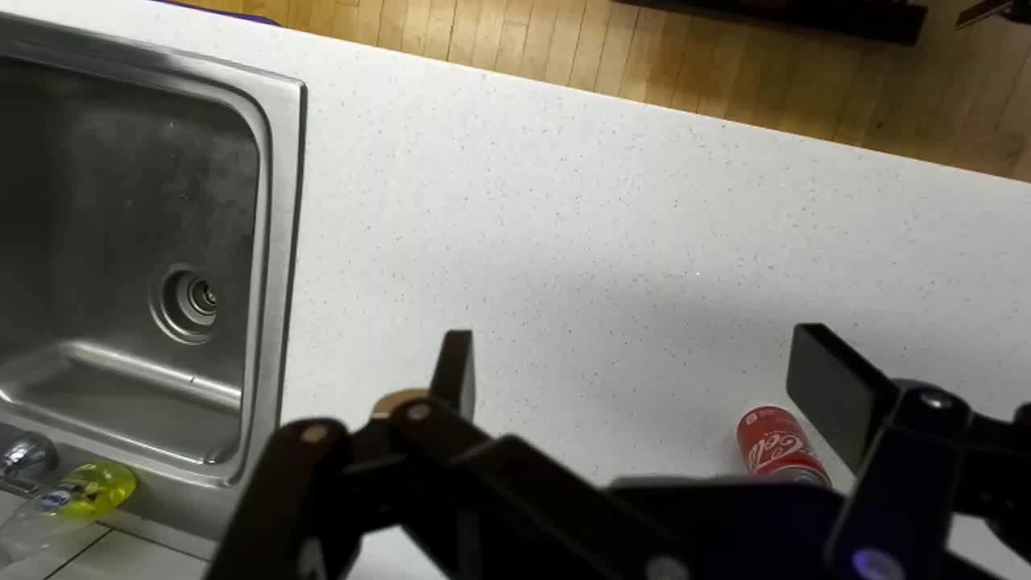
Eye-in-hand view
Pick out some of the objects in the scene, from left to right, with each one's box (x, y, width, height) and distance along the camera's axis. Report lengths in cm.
1. stainless steel sink: [0, 14, 304, 525], 76.1 cm
2. yellow dish soap bottle: [0, 461, 136, 107], 67.0 cm
3. chrome faucet: [0, 431, 58, 64], 71.5 cm
4. red soda can: [737, 406, 93, 81], 49.4 cm

